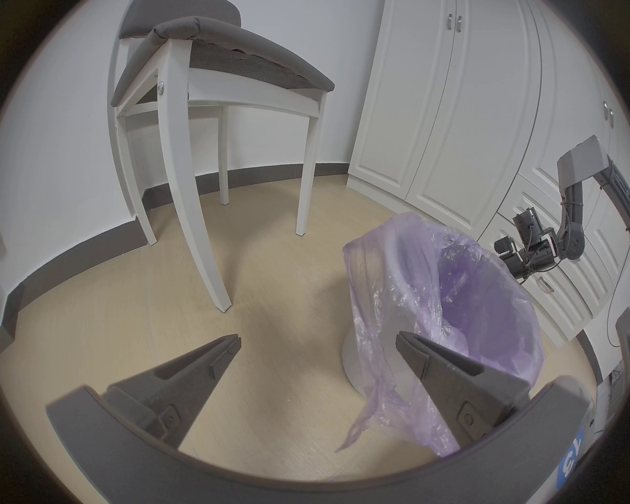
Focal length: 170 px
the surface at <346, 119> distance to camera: 946 mm.
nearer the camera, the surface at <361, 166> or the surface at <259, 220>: The surface at <259, 220>.
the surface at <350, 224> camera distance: 676 mm.
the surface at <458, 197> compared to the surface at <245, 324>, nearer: The surface at <245, 324>.
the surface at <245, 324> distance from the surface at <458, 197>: 893 mm.
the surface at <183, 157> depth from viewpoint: 137 mm.
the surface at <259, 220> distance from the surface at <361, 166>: 675 mm.
